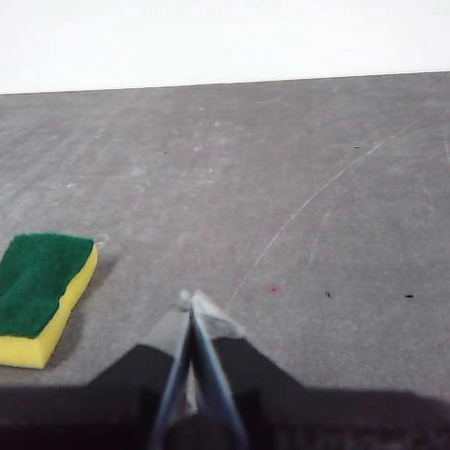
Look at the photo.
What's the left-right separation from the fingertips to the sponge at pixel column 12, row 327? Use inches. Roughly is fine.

left by 4

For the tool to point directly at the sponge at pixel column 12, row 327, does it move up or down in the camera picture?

down

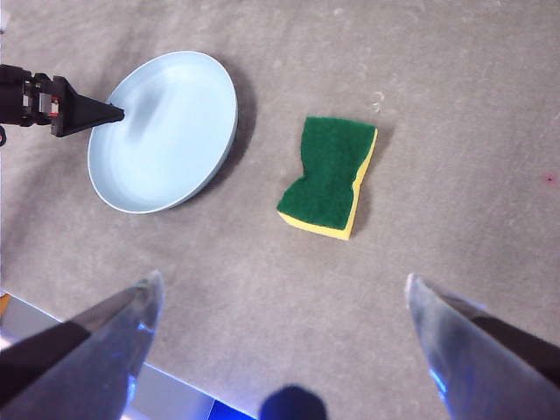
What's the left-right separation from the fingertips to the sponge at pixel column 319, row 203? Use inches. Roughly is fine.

right by 1

